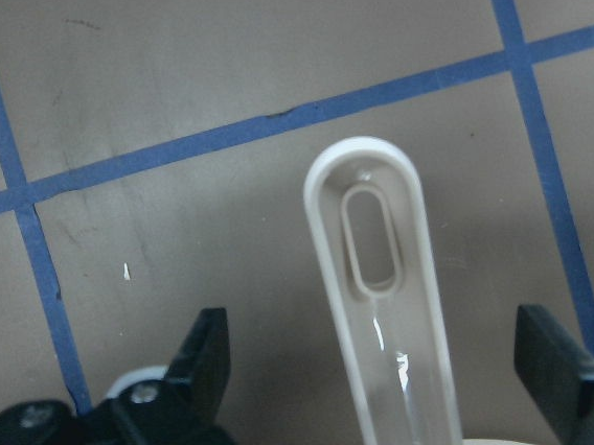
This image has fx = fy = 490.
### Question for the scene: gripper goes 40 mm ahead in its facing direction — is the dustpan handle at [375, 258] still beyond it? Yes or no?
Yes

